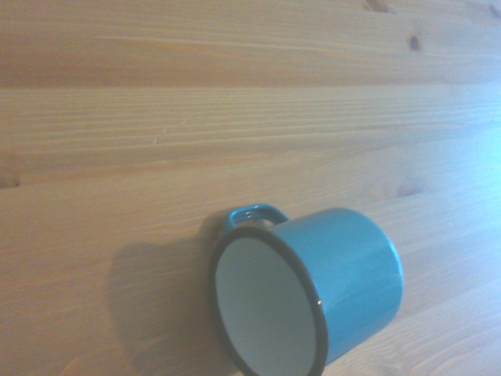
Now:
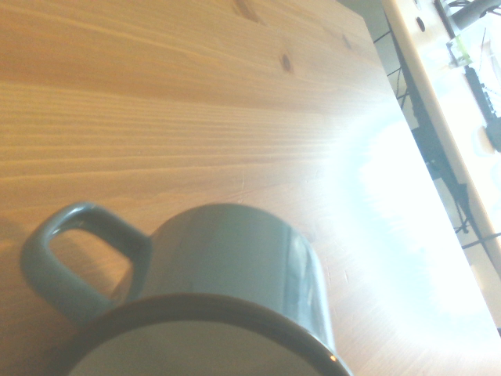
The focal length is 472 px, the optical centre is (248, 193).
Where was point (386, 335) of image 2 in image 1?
[491, 276]
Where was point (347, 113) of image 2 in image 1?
[483, 81]
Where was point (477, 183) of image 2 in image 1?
out of view
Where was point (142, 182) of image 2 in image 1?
[276, 144]
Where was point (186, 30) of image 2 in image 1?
[318, 32]
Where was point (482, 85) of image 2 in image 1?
out of view
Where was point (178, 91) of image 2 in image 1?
[307, 79]
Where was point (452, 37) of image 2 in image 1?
out of view
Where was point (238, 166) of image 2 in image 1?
[353, 132]
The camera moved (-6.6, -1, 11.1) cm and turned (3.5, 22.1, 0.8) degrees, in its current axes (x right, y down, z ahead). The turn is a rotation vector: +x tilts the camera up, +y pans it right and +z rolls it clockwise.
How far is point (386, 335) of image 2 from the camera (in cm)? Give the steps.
Match in image 1: (491, 276)
Lens distortion: small
Without the rotation = (491, 276) rotated by (-3.5, -22.1, -0.8) degrees = (293, 294)
Disparity in x = 293 − 386 = -93 px
Pixels from centre = 293 − 248 = 45 px
Depth = (focal length × move right − pixels from centre × move ahead) ÷ disparity = (472 × (-6.6) − 45 × 11.1) ÷ (-93) = (-3115.2 − 499.5) ÷ (-93) = -3614.7 ÷ (-93) = 38.9 cm
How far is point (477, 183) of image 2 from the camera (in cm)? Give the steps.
Match in image 1: out of view, so can't triangulate
Depth ≈ 93.2 cm
